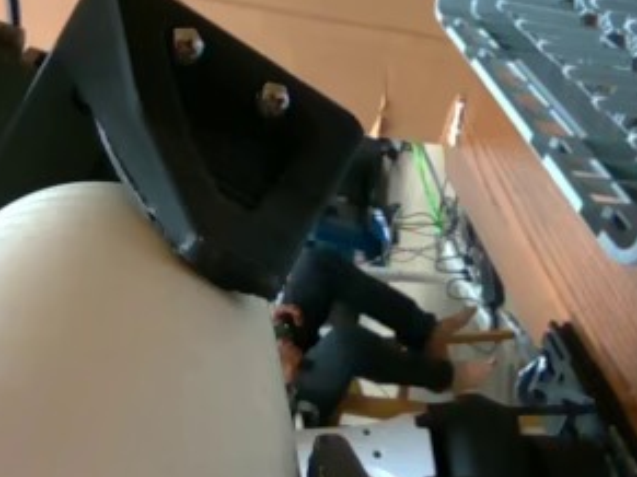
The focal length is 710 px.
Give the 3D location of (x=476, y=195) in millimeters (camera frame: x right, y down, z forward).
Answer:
(196, -54, 894)

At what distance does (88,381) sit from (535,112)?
0.56 metres

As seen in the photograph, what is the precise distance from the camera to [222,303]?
97 mm

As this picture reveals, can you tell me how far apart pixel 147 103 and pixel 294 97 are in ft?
0.14

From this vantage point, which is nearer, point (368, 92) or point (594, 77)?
point (594, 77)

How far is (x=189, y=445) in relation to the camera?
64 mm

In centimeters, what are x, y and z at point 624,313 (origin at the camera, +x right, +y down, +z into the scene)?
(24.5, 6.0, 57.8)

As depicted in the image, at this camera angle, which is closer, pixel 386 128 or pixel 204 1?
pixel 204 1

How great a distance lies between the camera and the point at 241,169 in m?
0.15

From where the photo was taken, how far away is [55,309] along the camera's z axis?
0.237 feet

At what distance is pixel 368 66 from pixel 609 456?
1.943ft

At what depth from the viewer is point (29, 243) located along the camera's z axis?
86 mm

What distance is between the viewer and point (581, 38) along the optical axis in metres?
0.59

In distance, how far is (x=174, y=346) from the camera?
3.04 inches

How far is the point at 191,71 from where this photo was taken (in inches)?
5.73

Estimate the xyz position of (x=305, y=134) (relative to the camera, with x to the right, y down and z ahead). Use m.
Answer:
(-0.003, -0.022, 0.152)

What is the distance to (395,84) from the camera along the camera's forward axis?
0.96 metres

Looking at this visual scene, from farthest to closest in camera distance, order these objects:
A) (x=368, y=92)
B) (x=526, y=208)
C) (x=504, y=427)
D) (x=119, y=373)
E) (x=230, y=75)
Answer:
(x=368, y=92) > (x=526, y=208) > (x=504, y=427) > (x=230, y=75) > (x=119, y=373)

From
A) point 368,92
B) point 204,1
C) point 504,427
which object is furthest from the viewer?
point 368,92

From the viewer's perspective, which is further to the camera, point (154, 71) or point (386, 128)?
point (386, 128)

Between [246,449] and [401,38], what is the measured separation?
0.91 metres

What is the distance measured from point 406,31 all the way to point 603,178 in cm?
49.1
